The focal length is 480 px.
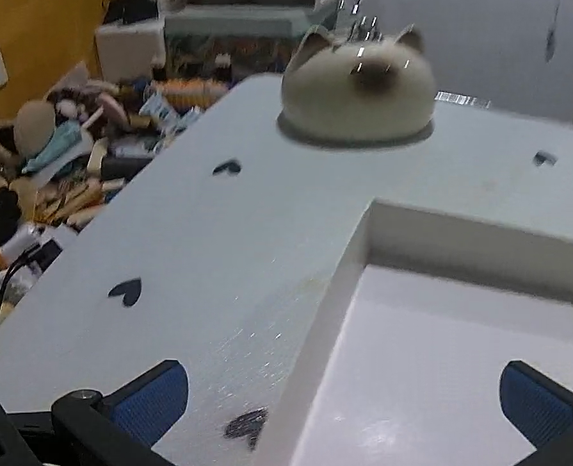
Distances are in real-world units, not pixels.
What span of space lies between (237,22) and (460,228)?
2.627ft

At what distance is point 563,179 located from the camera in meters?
0.456

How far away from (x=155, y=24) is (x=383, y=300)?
0.958 m

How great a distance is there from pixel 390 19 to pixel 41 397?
114.3cm

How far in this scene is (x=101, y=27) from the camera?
3.564ft

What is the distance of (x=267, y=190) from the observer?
0.459 m

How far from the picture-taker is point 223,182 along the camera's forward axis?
0.476m

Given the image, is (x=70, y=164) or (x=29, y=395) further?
(x=70, y=164)

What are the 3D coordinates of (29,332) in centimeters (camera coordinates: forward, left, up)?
(33.8, 20.8, -7.6)

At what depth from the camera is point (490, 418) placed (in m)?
0.259

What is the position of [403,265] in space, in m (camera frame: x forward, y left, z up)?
(0.368, -0.092, -0.025)

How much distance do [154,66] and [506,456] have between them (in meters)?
1.026

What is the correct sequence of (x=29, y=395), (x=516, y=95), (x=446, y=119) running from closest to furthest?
(x=29, y=395)
(x=446, y=119)
(x=516, y=95)

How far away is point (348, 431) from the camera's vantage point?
26.5 cm

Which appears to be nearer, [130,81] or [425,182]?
[425,182]

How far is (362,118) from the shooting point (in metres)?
0.491

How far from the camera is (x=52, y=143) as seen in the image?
872 mm

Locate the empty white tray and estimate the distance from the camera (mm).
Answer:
(532, 257), 328 mm
